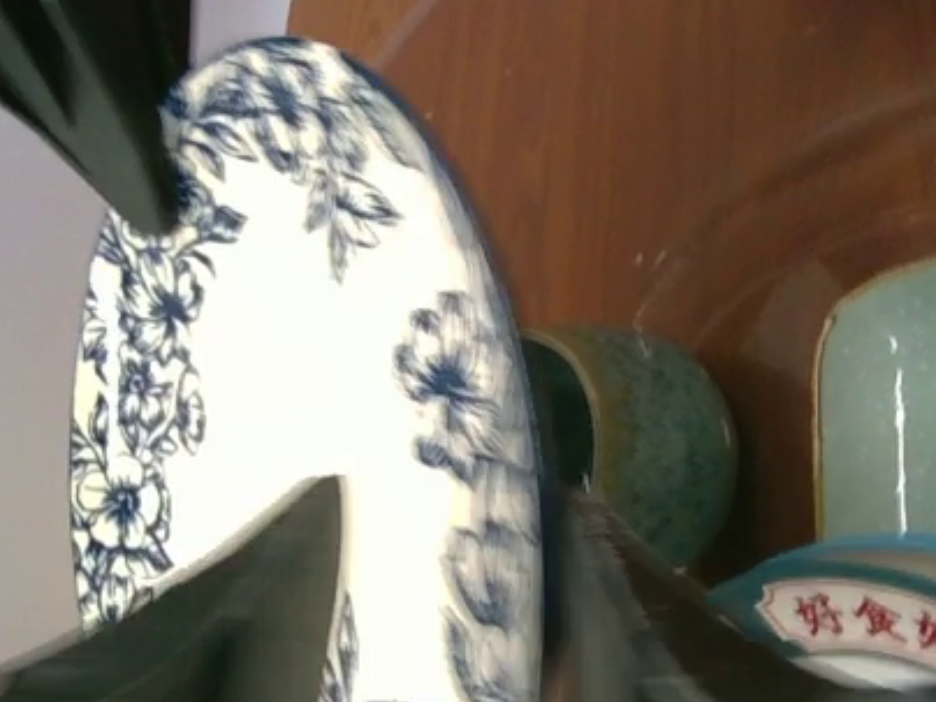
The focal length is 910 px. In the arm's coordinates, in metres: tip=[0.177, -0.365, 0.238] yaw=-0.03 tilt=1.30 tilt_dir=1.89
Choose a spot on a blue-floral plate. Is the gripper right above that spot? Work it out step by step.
Blue-floral plate: at (316, 327)
Spot straight below the gripper: (483, 505)
Offset right in the image ≈ -0.060 m
Offset up in the image ≈ 0.046 m
Image right, in the arm's axes = (cos(yaw), sin(yaw)) = (cos(-0.03), sin(-0.03)) = (1.000, -0.030)
Image up, in the arm's axes = (-sin(yaw), cos(yaw)) = (0.030, 1.000)
Move = offset right · image right + offset up · image up = -0.060 · (1.000, -0.030) + 0.046 · (0.030, 1.000) = (-0.059, 0.048) m
New position = tip + move = (0.177, -0.365) + (-0.059, 0.048) = (0.118, -0.317) m
Length of the move = √((-0.059)² + 0.048²) = 0.076 m
Lined up (within 0.02 m)? 0.076 ≥ 0.02, so no
